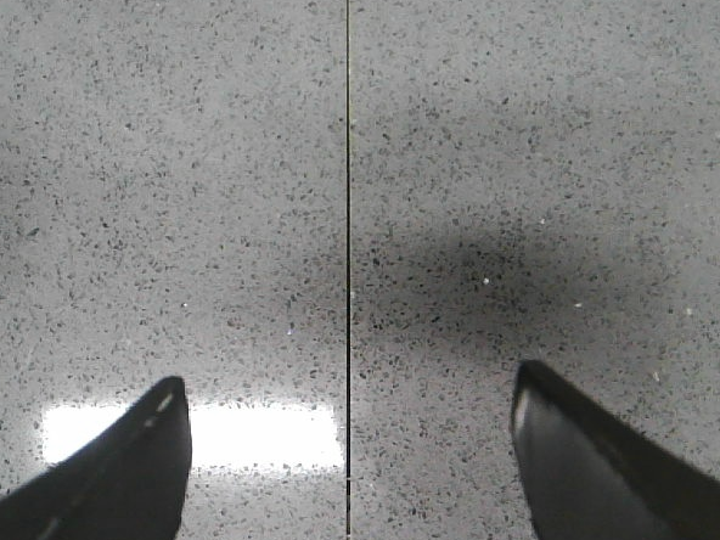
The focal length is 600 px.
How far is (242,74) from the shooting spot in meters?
0.302

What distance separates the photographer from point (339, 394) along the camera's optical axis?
0.954 ft

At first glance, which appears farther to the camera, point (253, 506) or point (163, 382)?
point (253, 506)

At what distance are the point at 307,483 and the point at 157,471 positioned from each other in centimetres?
20.5

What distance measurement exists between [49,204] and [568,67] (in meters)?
0.269

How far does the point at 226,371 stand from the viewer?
0.291 m

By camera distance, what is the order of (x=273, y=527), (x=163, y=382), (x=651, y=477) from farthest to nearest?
(x=273, y=527) → (x=163, y=382) → (x=651, y=477)

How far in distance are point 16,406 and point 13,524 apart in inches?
10.04

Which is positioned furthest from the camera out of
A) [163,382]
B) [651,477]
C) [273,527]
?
[273,527]

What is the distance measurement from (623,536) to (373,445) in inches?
8.73

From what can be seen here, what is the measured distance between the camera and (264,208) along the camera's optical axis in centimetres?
29.7

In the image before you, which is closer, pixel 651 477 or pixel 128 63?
pixel 651 477

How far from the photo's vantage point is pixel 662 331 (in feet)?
0.971

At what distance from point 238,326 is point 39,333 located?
0.316ft

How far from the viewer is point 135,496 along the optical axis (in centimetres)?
8.7

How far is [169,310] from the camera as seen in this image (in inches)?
11.50

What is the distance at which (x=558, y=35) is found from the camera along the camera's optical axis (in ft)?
1.005

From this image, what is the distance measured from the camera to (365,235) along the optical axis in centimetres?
29.7

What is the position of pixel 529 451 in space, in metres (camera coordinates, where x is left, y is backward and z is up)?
(-0.030, -0.108, -0.032)

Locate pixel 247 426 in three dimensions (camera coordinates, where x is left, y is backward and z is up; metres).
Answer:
(0.054, -0.289, -0.075)

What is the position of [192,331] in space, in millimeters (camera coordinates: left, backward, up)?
(82, -292, -30)

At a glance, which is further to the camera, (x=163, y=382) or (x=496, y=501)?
(x=496, y=501)

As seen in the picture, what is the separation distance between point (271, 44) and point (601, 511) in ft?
0.908
